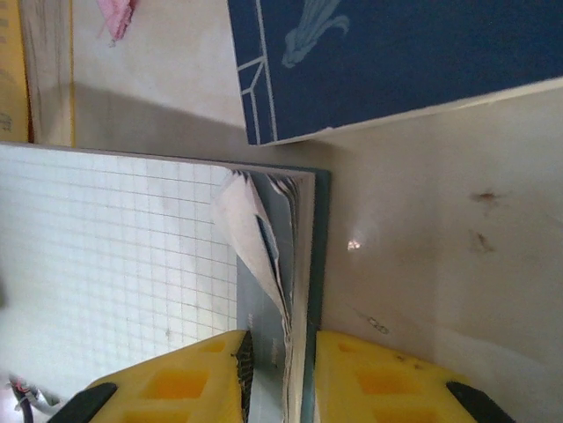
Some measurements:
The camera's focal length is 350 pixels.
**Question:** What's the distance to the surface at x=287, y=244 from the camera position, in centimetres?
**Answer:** 7.8 cm

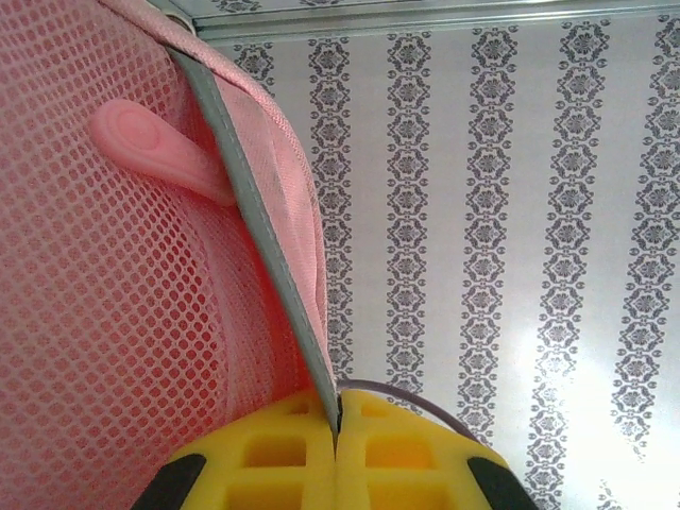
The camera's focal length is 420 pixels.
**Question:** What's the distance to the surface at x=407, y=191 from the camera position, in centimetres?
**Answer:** 73.1 cm

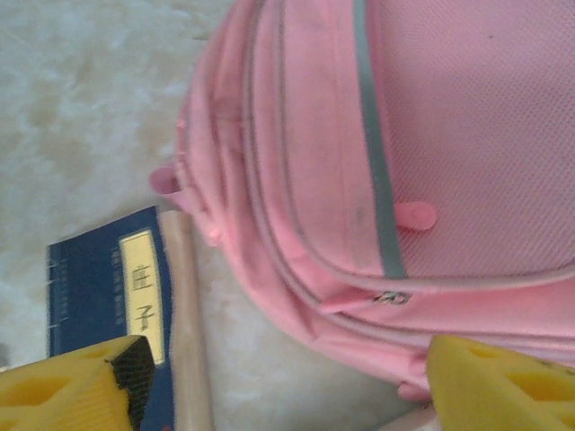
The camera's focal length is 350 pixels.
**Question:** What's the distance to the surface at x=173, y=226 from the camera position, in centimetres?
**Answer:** 25.7 cm

